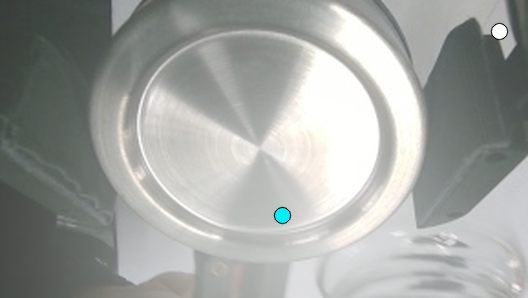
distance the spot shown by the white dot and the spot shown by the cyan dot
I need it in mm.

194 mm

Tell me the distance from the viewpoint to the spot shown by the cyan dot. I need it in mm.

88 mm

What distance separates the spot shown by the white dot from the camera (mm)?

212 mm

